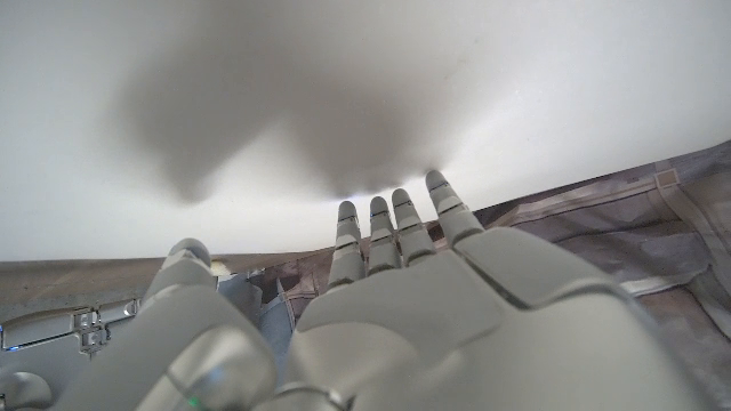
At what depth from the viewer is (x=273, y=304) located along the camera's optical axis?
2.835 ft

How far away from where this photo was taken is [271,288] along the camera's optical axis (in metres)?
0.898

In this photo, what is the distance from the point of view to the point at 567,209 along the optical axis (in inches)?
18.79

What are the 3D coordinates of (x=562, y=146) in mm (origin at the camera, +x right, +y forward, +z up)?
(157, 199, 46)

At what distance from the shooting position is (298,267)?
85.0 centimetres

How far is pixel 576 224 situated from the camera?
1.534 feet

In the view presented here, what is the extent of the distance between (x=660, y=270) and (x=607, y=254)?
0.060 m

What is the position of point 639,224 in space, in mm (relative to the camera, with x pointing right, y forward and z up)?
(452, 414, -19)

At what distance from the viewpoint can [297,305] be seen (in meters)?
0.836

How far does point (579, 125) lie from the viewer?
6.47 inches

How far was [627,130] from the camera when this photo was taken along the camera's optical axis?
0.192 m

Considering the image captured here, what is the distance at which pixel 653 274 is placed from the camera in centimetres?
38.8

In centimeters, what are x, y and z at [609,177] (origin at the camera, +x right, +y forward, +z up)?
(42.5, 43.6, 5.3)
